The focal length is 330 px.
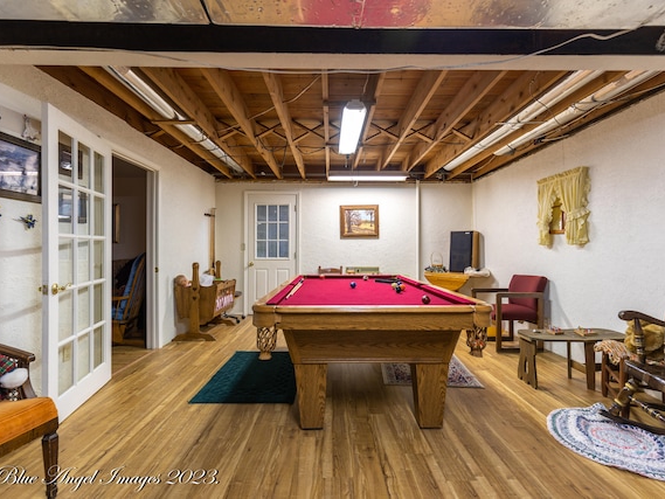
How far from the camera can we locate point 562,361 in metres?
3.50

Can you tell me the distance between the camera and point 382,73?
2447 millimetres

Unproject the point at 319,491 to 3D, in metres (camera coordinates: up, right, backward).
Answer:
(-1.19, -0.06, -1.61)

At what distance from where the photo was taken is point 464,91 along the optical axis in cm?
297

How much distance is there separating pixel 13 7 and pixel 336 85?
2.11 meters

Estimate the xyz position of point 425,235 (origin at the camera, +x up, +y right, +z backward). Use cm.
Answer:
(25, 166, -587)

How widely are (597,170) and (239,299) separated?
17.2 feet

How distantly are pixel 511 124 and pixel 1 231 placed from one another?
4.01 metres

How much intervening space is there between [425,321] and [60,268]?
249 cm

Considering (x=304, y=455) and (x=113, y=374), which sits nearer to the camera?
(x=304, y=455)

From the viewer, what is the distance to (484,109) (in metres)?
3.45

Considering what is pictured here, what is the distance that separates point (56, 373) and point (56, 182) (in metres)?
1.23

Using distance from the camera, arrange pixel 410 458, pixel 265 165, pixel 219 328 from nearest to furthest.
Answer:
pixel 410 458 → pixel 219 328 → pixel 265 165

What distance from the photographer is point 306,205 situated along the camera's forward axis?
587cm

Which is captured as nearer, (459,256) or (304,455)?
(304,455)

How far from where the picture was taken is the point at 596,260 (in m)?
3.14

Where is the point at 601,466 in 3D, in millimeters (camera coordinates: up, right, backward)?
(-1188, 1468, -1809)

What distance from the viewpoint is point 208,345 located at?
410 cm

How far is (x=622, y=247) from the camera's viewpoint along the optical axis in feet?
9.39

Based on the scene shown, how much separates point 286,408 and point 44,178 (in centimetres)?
219

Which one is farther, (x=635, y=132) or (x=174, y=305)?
(x=174, y=305)

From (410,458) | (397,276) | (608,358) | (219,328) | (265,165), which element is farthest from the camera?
(265,165)

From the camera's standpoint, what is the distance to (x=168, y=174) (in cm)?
419
